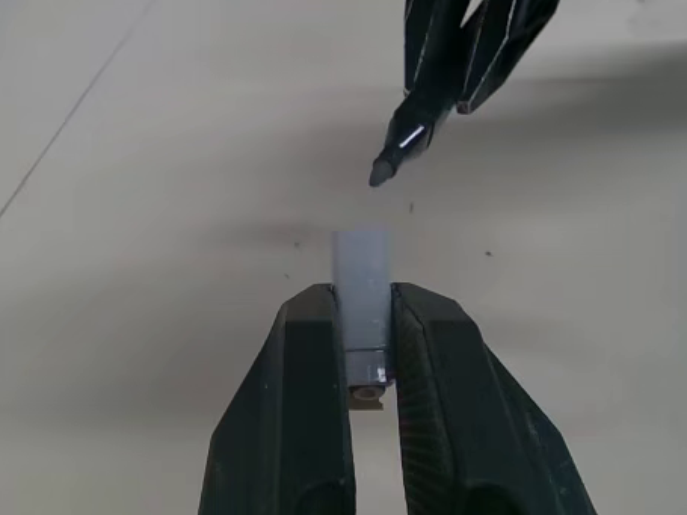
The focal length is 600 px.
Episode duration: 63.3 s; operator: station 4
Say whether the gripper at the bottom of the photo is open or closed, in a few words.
Closed on an object
distance from camera to the cap located at (361, 289)? Answer in inches. Use a full sentence.
Relative to the camera, the cap located at (361, 289) sits at a depth of 4 inches.
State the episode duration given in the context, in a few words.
63.3 seconds
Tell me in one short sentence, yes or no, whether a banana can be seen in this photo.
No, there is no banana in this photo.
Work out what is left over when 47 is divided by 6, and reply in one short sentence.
The remainder is 5.
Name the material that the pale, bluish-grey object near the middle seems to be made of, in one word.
Plastic
What's the camera's distance to pixel (381, 246)? Answer in inches. Use a full sentence.
Along the camera's viewing axis, pixel (381, 246) is 4 inches out.
